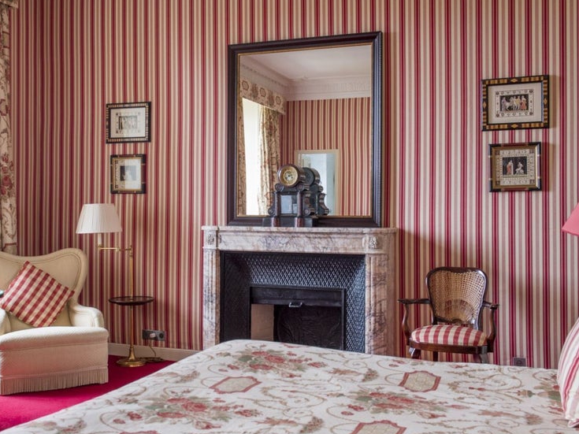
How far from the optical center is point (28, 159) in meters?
5.43

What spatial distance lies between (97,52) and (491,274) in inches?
148

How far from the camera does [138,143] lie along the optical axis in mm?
5323

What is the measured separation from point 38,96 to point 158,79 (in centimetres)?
119

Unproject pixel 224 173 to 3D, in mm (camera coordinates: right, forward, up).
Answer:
(-524, 5055, 351)

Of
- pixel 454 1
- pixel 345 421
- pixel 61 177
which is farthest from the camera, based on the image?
pixel 61 177

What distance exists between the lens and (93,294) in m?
5.42

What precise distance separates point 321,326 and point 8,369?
7.39ft

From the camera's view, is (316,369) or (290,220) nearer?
(316,369)

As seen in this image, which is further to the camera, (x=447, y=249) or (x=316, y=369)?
(x=447, y=249)

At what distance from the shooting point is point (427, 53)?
4574 millimetres

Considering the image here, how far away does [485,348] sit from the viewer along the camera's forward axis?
3.86m

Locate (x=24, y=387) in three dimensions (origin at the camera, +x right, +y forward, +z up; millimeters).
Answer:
(-1743, 4047, -1117)

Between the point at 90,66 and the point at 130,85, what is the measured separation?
1.48 ft

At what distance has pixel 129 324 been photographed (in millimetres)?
5332

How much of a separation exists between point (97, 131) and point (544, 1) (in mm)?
3676

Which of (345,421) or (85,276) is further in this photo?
(85,276)

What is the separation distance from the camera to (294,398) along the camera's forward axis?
1.82 metres

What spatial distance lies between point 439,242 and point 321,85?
4.82 ft

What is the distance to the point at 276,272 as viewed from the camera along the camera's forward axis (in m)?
4.81

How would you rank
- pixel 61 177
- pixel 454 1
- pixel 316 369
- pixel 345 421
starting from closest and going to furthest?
pixel 345 421, pixel 316 369, pixel 454 1, pixel 61 177

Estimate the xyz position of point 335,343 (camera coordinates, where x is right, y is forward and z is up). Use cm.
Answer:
(35, 482, -97)

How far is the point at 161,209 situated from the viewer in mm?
5233
